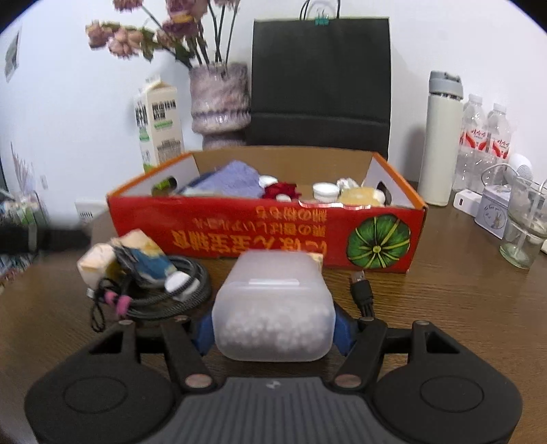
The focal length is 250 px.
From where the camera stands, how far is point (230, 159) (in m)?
0.419

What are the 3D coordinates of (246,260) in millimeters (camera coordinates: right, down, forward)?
(-17, 8, 149)

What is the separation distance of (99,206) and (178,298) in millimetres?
961

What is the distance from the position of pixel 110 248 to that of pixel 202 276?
10.3cm

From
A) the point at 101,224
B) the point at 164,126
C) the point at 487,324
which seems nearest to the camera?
the point at 487,324

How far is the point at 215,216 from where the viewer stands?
0.220 metres

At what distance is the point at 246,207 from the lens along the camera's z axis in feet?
0.686

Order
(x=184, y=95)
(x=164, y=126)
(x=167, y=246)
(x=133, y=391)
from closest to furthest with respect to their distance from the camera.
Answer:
(x=133, y=391) < (x=167, y=246) < (x=164, y=126) < (x=184, y=95)

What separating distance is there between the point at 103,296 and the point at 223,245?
4.81 inches

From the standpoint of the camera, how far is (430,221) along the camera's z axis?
0.323 metres

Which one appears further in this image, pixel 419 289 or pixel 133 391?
pixel 419 289

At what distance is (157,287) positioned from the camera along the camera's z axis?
0.204m

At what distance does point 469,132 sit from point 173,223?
54.1 cm

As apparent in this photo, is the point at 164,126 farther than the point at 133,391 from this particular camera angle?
Yes

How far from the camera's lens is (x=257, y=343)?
10.8cm

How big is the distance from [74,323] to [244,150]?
14.05 inches

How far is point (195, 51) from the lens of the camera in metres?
0.368

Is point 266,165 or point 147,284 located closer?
point 147,284

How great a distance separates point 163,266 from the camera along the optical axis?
21.3cm

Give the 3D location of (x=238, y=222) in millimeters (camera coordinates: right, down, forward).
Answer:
(-33, -20, 220)

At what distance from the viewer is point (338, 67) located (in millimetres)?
341

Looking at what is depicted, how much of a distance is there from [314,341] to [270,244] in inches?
5.14

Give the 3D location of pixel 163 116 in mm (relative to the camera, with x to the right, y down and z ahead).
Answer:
(-212, -246, 405)
